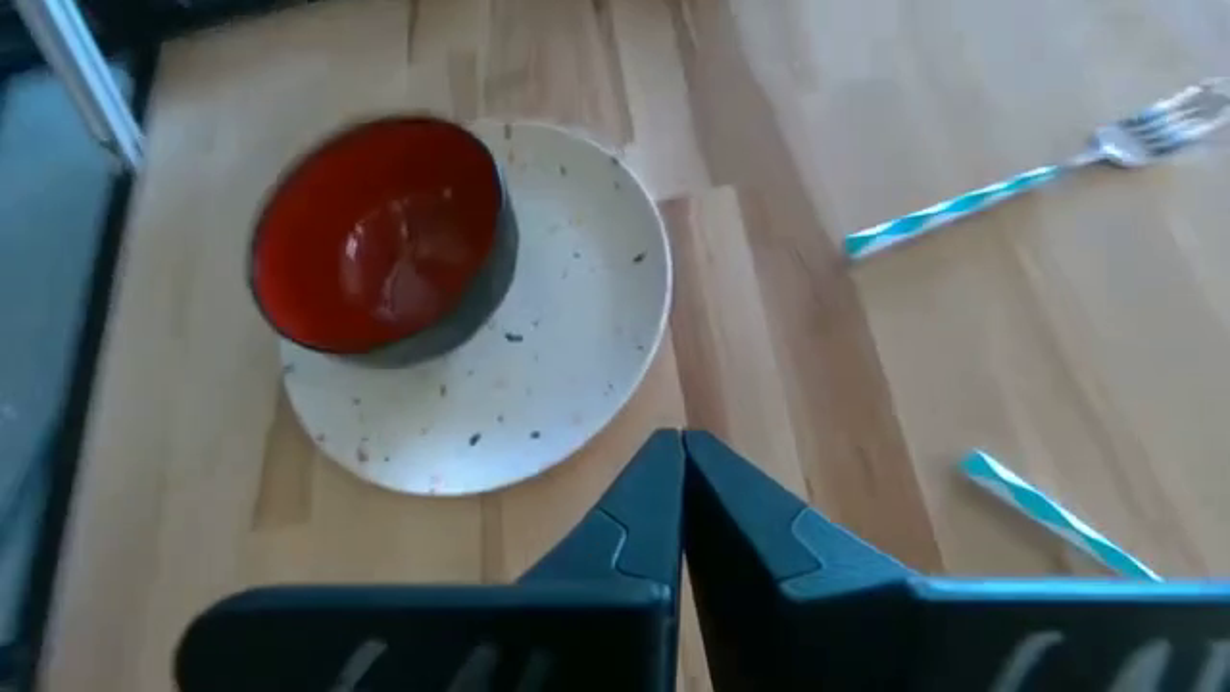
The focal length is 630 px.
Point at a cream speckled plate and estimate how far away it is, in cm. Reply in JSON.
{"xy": [450, 425], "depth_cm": 29.6}
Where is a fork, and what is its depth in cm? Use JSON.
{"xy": [1129, 143], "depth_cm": 28.4}
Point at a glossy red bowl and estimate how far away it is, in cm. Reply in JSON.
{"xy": [381, 260], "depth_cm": 29.7}
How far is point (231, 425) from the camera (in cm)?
31.8
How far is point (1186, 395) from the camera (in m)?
0.24
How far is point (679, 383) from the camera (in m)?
0.28
